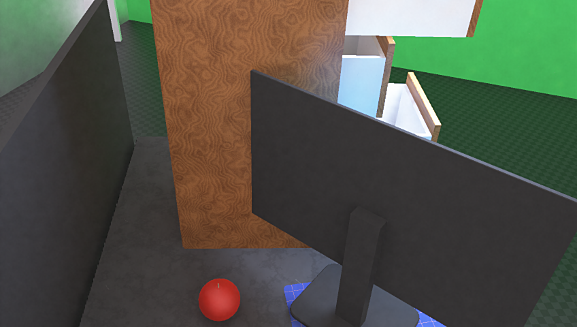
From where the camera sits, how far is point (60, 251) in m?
0.890

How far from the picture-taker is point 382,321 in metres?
0.952

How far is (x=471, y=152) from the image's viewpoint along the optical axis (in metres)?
2.736

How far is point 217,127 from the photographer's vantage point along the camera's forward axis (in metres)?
0.904

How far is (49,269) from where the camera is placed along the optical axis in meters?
0.838

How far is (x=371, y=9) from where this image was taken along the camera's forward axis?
2.619 feet

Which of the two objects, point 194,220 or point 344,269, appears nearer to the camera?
point 344,269

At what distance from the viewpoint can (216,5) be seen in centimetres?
76.6

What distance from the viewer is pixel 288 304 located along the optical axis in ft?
3.240

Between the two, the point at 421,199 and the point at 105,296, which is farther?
the point at 105,296

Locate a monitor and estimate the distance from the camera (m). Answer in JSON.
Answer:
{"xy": [401, 218], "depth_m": 0.769}

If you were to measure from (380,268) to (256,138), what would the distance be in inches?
12.61

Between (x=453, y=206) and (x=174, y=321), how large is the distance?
57.6cm

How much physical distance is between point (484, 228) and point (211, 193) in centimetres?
53.6

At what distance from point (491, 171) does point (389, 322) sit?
1.448 feet

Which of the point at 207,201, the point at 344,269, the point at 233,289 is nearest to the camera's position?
the point at 344,269

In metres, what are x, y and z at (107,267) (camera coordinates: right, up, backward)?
(-0.387, -0.222, -1.046)

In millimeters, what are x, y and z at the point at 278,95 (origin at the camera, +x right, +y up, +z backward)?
(-16, 113, -811)
